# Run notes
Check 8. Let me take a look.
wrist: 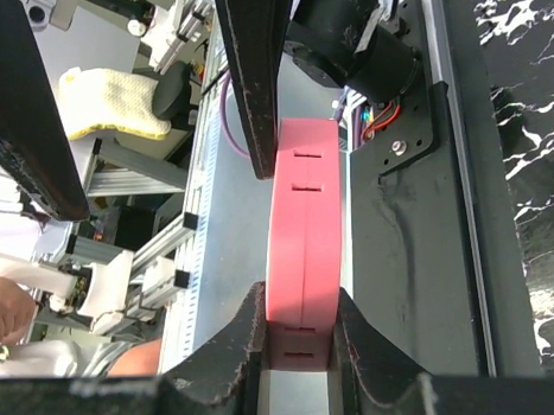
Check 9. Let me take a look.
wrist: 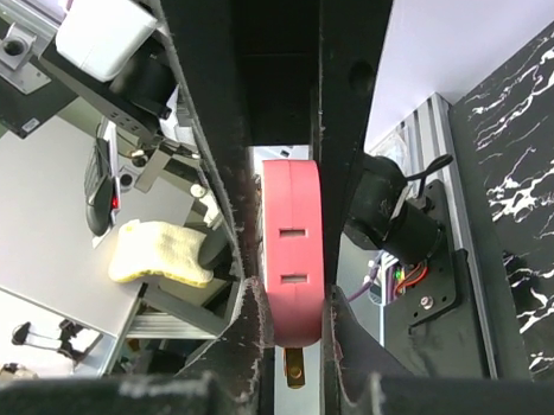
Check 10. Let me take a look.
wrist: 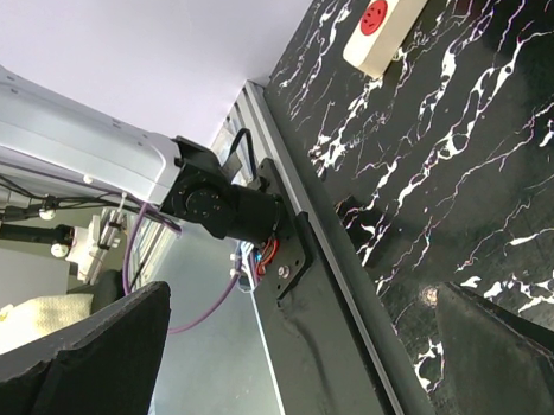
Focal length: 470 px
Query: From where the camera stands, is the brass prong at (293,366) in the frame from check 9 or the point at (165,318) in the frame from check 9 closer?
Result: the brass prong at (293,366) in the frame from check 9
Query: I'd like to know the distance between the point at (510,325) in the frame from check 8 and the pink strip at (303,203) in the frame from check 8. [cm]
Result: approximately 25.9 cm
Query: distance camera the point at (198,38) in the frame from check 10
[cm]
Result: approximately 72.9 cm
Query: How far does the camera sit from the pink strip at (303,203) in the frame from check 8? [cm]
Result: approximately 10.9 cm
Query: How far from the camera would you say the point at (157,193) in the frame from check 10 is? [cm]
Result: approximately 47.6 cm
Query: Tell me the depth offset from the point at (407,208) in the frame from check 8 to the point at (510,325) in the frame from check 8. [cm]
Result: approximately -10.7 cm
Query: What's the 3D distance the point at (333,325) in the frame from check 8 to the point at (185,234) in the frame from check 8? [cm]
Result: approximately 74.3 cm
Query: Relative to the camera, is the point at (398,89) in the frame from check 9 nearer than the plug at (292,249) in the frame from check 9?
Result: no
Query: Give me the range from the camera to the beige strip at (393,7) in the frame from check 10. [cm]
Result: approximately 43.9 cm
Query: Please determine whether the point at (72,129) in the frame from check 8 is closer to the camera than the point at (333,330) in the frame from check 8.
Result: no
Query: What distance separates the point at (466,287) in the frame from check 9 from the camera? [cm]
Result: approximately 45.5 cm
